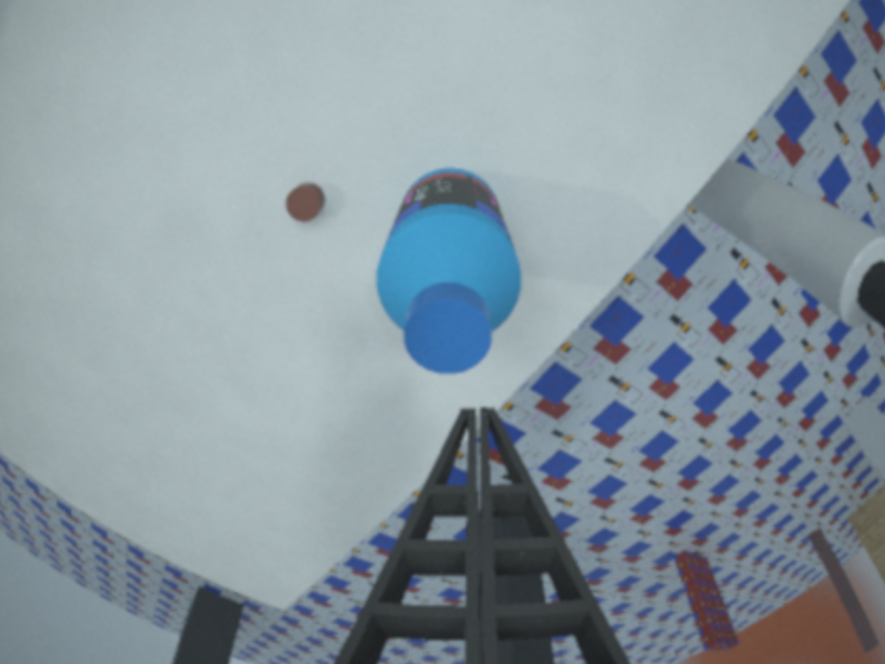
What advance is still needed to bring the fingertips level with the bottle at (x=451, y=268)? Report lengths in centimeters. Roughly 6.6 cm ahead of the tips.
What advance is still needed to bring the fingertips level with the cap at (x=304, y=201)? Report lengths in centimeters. Roughly 17.0 cm ahead of the tips.
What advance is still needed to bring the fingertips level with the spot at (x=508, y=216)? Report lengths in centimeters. Roughly 18.6 cm ahead of the tips.
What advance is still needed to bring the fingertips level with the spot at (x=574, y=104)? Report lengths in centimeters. Roughly 19.2 cm ahead of the tips.
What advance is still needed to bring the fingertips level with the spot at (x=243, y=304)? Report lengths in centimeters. Roughly 17.6 cm ahead of the tips.
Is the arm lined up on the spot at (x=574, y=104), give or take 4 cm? no
